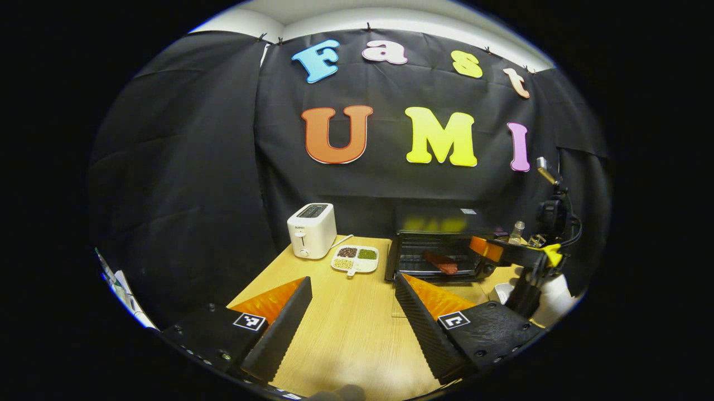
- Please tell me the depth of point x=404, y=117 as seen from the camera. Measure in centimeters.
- 70.6cm
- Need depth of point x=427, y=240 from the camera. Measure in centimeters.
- 42.0cm
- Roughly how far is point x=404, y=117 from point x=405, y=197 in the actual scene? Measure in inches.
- 16.8in
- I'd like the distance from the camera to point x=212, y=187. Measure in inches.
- 21.7in
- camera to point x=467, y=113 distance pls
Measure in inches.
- 25.2in
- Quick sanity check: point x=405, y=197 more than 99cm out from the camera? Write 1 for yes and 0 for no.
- 0
